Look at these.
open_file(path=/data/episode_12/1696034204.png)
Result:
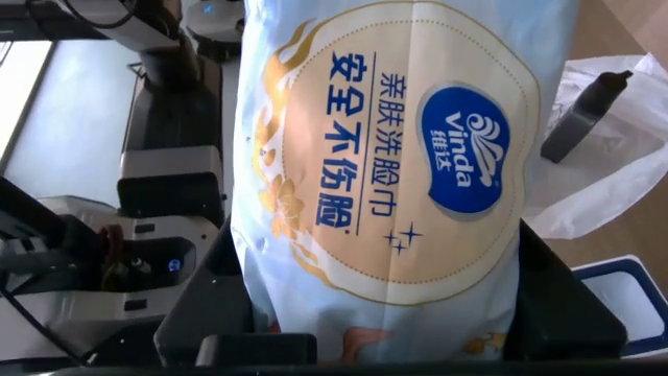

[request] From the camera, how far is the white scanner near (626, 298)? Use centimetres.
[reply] 38.8 centimetres
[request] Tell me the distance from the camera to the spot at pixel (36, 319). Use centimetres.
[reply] 38.9 centimetres
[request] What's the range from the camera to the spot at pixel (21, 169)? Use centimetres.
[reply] 149.8 centimetres
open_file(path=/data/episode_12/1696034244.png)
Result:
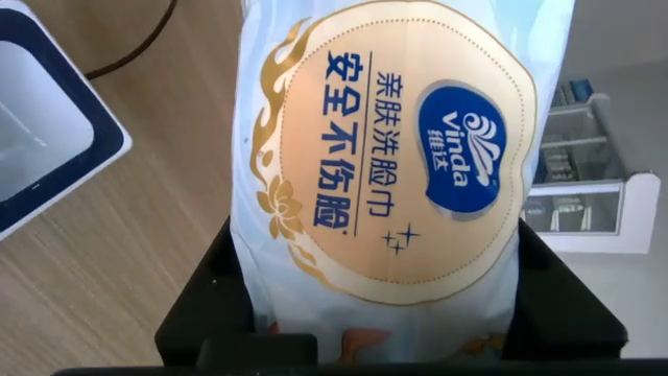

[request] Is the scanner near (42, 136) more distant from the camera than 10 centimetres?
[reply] yes
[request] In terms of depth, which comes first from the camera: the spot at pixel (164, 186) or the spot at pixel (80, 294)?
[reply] the spot at pixel (80, 294)
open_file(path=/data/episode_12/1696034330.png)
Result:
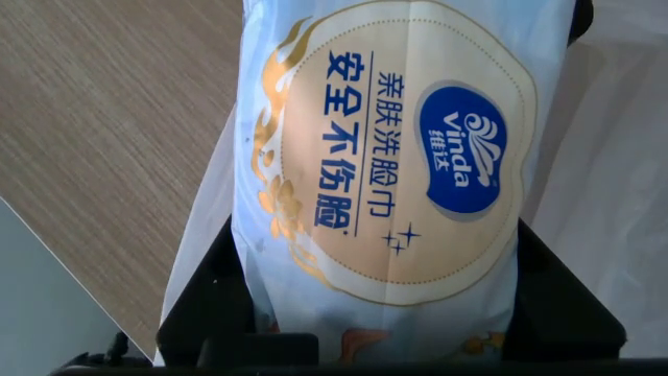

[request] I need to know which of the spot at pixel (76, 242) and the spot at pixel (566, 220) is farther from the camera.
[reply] the spot at pixel (566, 220)
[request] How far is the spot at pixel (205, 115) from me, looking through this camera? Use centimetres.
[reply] 23.4 centimetres
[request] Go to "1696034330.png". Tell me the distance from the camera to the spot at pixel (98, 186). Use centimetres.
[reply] 21.7 centimetres
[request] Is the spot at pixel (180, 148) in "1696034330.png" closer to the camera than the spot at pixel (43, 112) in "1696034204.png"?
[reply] yes
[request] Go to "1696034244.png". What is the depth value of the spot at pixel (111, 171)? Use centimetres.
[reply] 27.3 centimetres
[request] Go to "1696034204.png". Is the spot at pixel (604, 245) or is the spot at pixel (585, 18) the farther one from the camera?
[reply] the spot at pixel (585, 18)
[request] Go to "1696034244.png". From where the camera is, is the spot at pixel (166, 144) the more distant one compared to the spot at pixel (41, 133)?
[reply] yes
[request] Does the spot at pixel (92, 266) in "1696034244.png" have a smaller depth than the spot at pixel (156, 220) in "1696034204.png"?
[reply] yes
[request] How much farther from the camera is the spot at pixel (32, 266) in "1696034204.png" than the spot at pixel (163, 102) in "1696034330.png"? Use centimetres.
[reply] 13.4 centimetres
